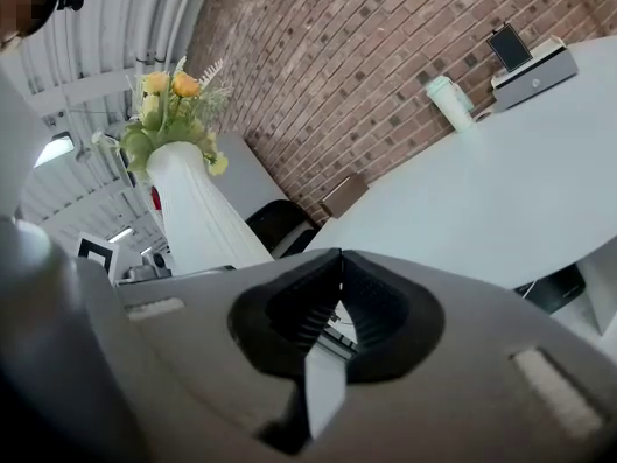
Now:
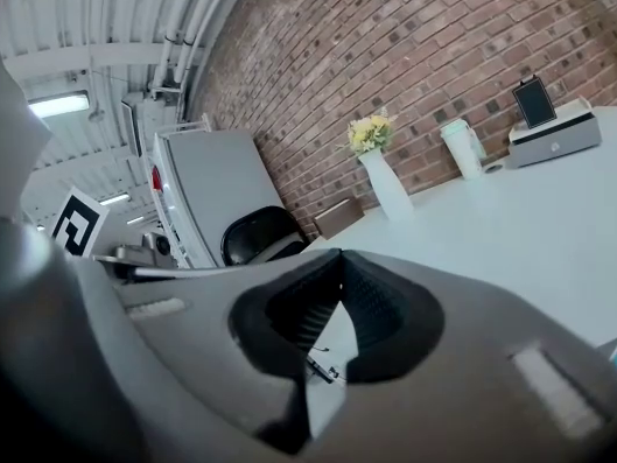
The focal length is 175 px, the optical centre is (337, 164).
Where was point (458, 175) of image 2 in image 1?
[451, 130]
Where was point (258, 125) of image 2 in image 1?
[246, 125]
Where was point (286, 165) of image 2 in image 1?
[282, 157]
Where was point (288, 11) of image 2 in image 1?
[255, 6]
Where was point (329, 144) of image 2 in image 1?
[320, 127]
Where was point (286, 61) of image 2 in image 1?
[262, 55]
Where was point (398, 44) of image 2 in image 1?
[370, 18]
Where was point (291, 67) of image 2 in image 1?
[268, 60]
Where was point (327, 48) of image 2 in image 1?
[301, 34]
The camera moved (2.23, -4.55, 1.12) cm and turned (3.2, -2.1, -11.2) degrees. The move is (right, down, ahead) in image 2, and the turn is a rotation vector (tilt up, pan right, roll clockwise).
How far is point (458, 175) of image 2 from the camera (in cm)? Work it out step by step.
Match in image 1: (451, 130)
Lens distortion: too large to triangulate
Depth by eye: about 59.7 cm
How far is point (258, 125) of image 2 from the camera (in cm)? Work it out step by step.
Match in image 1: (246, 125)
Lens distortion: too large to triangulate
Depth by eye: about 114.3 cm
